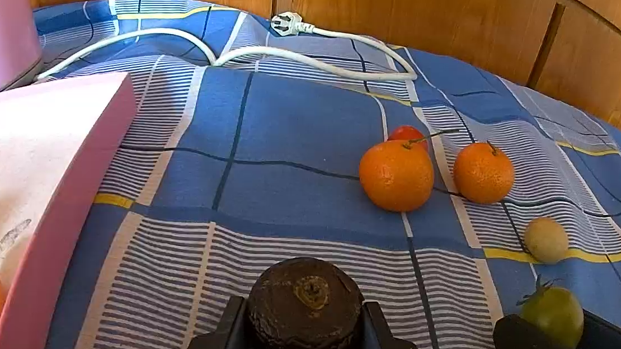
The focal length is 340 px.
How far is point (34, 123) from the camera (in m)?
0.179
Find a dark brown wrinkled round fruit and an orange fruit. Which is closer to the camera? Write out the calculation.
Dark brown wrinkled round fruit: pixel (304, 302), depth: about 10.9 cm
Orange fruit: pixel (480, 171), depth: about 17.7 cm
Depths: 10.9 < 17.7
Answer: dark brown wrinkled round fruit
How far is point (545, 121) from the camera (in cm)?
31.2
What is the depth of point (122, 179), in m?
0.160
